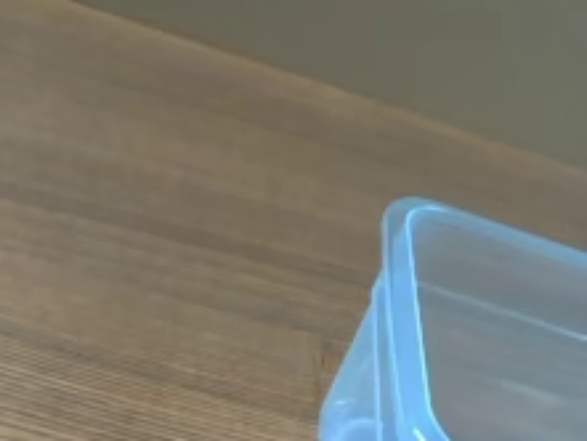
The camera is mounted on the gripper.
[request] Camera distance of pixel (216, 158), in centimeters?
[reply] about 48.9 cm
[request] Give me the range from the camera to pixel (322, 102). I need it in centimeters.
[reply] about 60.0 cm
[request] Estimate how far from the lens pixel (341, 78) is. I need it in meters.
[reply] about 0.626 m
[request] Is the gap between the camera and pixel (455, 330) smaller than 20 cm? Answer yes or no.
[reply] no
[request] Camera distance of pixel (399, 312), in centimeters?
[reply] about 25.8 cm
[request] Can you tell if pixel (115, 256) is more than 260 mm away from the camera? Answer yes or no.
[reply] yes
